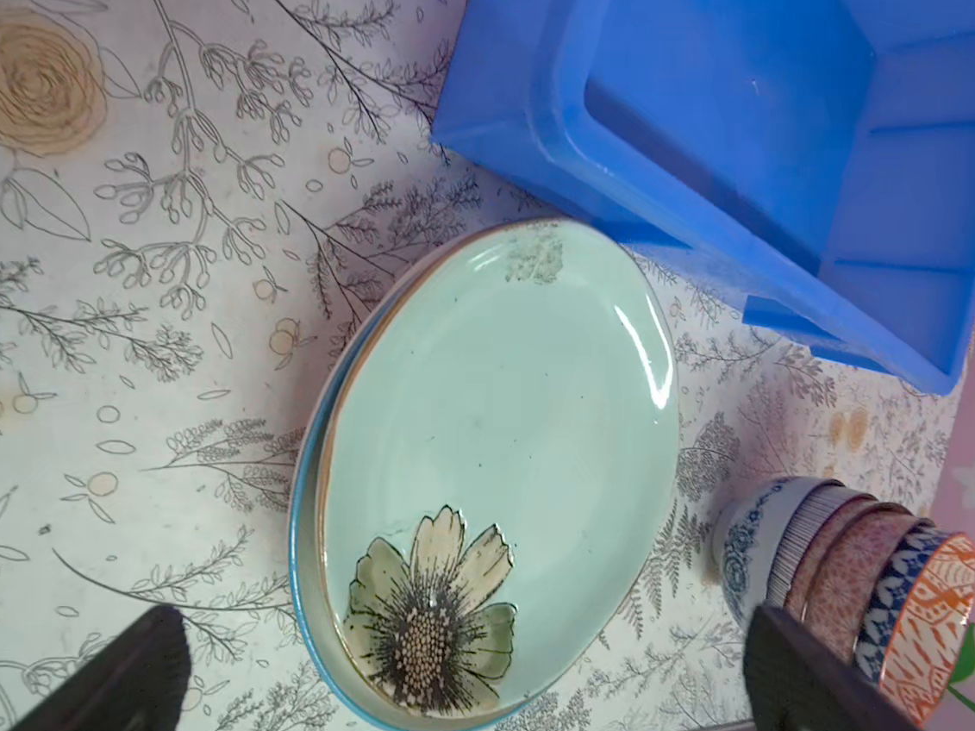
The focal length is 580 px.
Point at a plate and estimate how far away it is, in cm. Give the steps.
Location: (496, 470)
Opposite edges: (350, 657), (643, 278)
Size in the image = √((643 − 350)² + (657 − 278)²) = 479 px
Actual size ≈ 19.6 cm
Distance from the camera = focal length × actual size ÷ size in the image = 580 × 19.6 ÷ 479 = 23.7 cm
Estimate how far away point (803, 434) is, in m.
0.465
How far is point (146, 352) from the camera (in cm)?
20.0
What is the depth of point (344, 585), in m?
0.202
